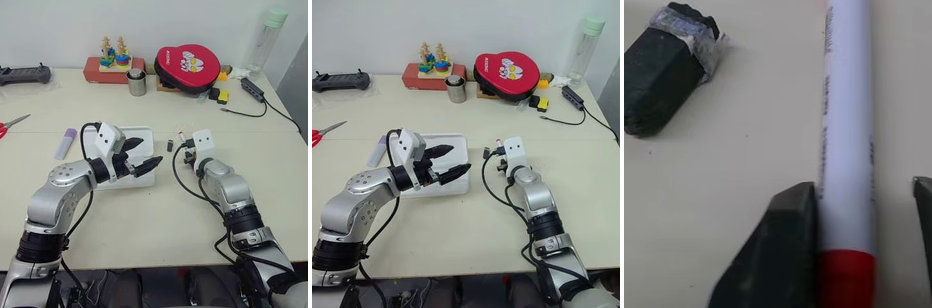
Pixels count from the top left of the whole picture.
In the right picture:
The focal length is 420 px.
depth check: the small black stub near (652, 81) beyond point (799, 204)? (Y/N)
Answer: Y
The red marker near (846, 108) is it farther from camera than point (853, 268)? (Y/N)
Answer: Y
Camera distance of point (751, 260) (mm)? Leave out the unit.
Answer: 70
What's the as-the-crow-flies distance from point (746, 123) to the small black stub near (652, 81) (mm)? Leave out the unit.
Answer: 30
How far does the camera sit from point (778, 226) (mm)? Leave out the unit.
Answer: 75
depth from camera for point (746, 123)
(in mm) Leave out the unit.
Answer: 132
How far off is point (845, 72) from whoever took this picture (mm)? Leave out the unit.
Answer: 120
